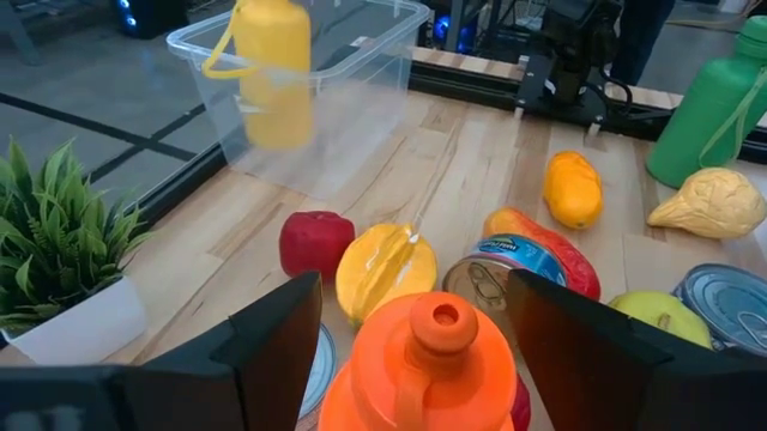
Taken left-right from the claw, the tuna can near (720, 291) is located 26 cm to the right.
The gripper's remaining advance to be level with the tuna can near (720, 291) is 18 cm.
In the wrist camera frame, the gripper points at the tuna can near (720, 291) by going down.
